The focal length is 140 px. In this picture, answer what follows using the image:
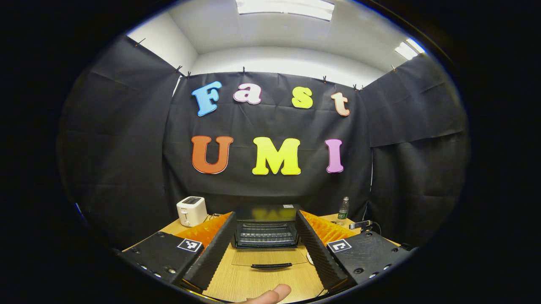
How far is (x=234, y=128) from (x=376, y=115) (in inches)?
47.11

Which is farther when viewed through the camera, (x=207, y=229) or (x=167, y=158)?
(x=167, y=158)

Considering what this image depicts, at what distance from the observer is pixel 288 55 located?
111.4 centimetres

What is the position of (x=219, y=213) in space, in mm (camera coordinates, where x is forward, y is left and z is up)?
(789, 335, -453)

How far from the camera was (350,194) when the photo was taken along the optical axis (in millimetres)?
888

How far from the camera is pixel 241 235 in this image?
491 millimetres

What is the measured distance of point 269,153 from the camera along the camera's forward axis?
2.935 feet

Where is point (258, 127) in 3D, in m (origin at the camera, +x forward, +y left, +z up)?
(0.924, 0.069, 0.216)

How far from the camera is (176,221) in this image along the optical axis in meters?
0.541

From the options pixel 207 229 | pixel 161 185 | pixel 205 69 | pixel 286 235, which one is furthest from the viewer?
pixel 205 69

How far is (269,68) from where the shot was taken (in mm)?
1057

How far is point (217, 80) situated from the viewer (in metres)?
0.928

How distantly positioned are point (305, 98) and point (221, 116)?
69.7cm

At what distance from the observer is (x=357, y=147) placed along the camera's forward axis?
92.0 cm

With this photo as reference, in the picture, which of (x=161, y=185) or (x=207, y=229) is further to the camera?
(x=161, y=185)

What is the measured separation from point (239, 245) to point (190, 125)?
3.001 feet

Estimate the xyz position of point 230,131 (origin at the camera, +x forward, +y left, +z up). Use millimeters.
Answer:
(903, 263, 189)

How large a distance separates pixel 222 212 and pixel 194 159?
0.453 meters

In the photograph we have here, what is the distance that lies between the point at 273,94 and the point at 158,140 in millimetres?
950

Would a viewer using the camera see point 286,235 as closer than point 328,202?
Yes

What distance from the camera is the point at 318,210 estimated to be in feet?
2.822

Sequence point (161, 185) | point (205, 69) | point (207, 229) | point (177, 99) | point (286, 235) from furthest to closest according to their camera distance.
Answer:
point (205, 69)
point (177, 99)
point (161, 185)
point (286, 235)
point (207, 229)

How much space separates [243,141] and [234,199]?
1.448 feet
